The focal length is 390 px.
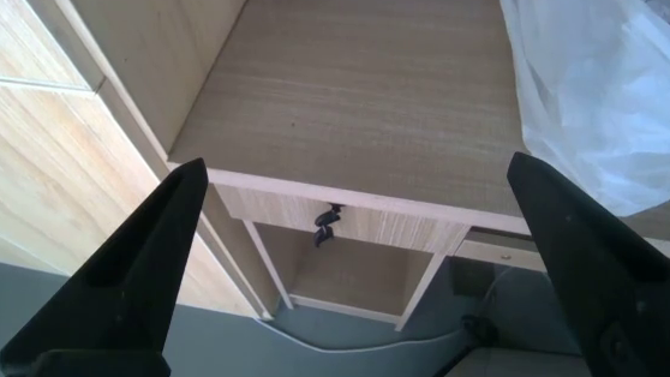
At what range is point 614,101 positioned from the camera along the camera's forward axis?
29.9 centimetres

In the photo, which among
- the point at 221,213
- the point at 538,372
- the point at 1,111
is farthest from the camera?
the point at 538,372

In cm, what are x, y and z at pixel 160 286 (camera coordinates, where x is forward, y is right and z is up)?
(9.3, -4.2, -2.4)

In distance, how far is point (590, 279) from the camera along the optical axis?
0.091 metres

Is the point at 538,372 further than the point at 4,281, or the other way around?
the point at 4,281

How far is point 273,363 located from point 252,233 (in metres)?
0.497

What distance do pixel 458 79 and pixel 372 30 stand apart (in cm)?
12.8

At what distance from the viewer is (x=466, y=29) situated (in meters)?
0.504

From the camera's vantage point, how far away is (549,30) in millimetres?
364

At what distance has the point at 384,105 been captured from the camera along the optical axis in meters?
0.435

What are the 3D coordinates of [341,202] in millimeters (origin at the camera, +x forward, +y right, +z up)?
(395, 6, -14)

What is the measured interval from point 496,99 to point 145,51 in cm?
36.2

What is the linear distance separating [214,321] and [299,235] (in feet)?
1.106

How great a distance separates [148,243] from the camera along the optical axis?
8.8 cm

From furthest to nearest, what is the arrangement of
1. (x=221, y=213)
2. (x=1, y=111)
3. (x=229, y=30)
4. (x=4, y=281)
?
(x=4, y=281), (x=221, y=213), (x=229, y=30), (x=1, y=111)

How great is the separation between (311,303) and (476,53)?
2.269 feet

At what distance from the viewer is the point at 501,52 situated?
0.482 metres

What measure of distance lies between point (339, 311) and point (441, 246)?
21.97 inches

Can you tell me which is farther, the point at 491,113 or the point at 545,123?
the point at 491,113

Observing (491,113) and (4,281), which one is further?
(4,281)

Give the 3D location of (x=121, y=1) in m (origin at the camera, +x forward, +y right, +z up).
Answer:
(0.297, -0.167, 0.146)

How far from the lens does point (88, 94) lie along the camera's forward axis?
300 mm

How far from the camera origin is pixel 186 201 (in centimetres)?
10.9
